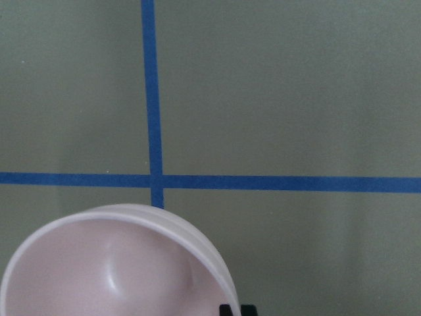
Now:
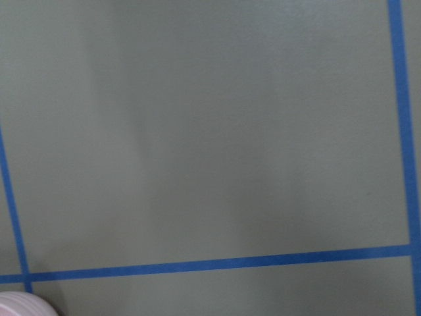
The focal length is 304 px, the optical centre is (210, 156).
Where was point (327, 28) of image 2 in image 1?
out of view
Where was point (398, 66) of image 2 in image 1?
out of view
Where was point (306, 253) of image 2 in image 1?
out of view
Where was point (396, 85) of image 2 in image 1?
out of view
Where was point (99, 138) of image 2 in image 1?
out of view
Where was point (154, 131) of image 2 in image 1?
out of view
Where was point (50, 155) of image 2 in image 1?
out of view
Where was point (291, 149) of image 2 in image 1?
out of view
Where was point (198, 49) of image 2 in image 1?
out of view
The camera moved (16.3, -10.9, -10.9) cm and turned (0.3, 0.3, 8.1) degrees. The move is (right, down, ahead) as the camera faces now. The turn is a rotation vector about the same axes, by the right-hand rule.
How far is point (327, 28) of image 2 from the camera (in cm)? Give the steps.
In image 1: out of view, so can't triangulate
Depth by eye ≈ 25.9 cm
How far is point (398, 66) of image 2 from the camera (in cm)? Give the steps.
In image 1: out of view, so can't triangulate
Depth by eye ≈ 25.2 cm
